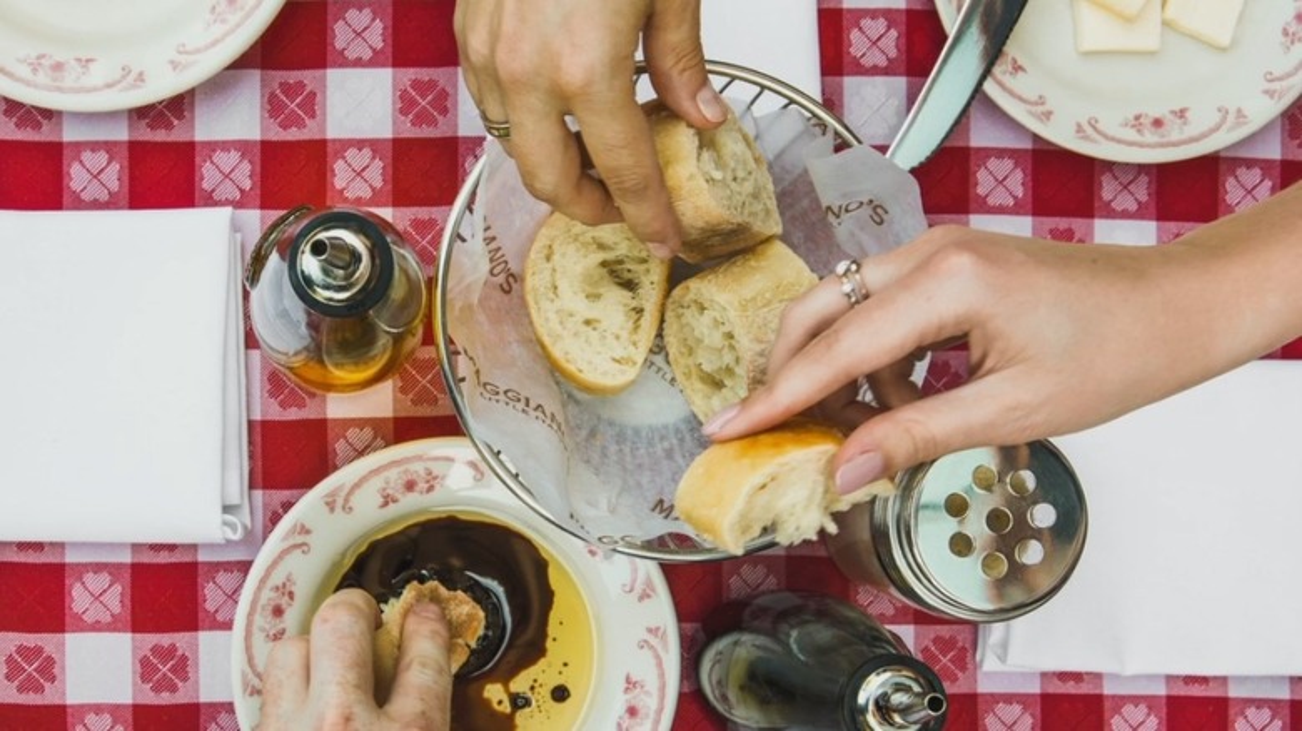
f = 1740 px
- What distance is the metal bread basket from the camera at?
- The depth is 72.8 centimeters.
- What's the depth of the spot at (620, 157) in this frame?
- Somewhere near 65.3 centimeters.
- What is the distance between the camera and the bread slice at (768, 488)?
- Somewhere near 67.6 centimeters.
- Tell me the distance from the viewpoint to the piece of bread being dipped.
- Estimated at 74.7 centimeters.
- Give the 3D distance separating the glass cheese shaker at (970, 534) and the metal bread basket at (454, 362).
- The distance is about 23.4 centimeters.
